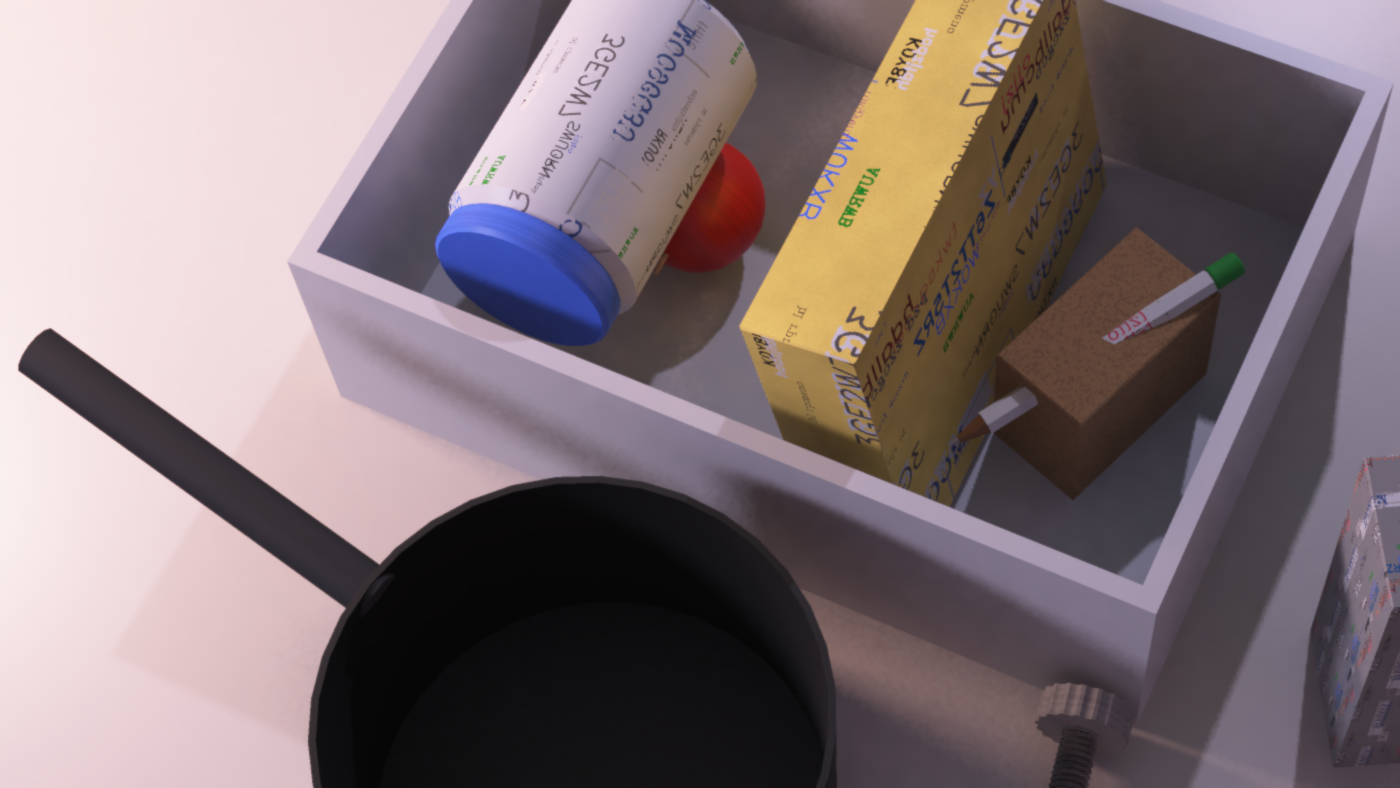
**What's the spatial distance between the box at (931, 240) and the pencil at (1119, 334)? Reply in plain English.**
Somewhere around 11.5 cm.

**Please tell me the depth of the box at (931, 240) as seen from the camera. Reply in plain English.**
Looks like 109.2 cm.

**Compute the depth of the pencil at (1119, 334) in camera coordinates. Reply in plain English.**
About 116.2 cm from the camera.

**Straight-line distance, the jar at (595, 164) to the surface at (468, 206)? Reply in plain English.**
That's roughly 5.4 cm.

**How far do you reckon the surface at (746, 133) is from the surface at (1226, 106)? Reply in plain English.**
About 22.6 cm, straight-line.

